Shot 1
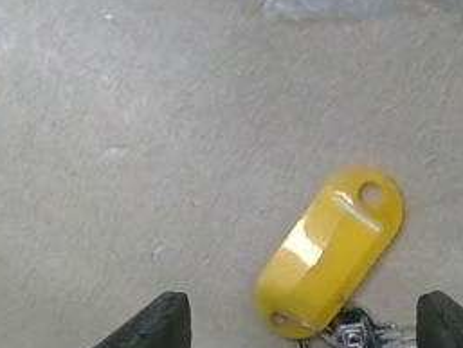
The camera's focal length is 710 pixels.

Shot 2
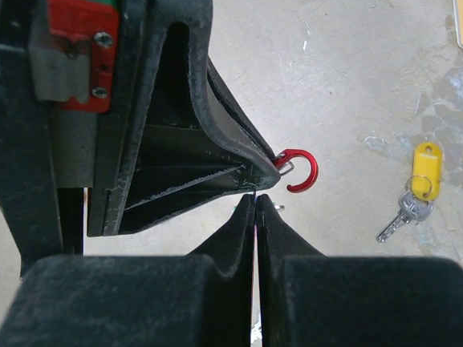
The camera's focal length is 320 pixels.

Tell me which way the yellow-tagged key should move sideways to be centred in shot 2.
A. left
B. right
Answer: A
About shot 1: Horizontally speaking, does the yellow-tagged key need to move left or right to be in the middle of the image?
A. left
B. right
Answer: A
